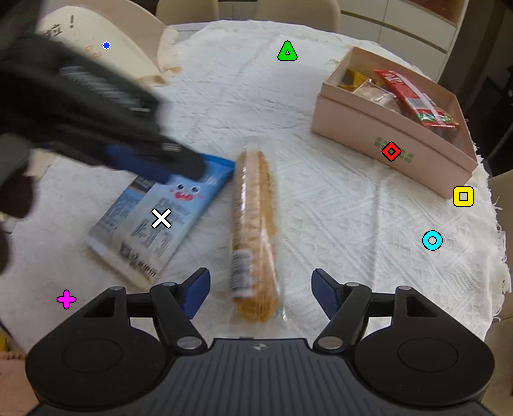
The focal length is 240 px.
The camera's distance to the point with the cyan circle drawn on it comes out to 202 mm.
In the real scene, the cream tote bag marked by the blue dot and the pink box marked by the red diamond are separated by 464 mm, point to point.
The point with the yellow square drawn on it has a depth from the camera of 234 mm.
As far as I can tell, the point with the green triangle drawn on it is 406 mm from the camera.
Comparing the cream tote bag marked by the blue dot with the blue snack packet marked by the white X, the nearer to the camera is the blue snack packet.
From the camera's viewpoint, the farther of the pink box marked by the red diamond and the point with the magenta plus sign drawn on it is the pink box marked by the red diamond.
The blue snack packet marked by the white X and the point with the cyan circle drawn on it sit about 269 mm from each other.
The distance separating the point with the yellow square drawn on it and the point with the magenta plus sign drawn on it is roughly 478 mm.
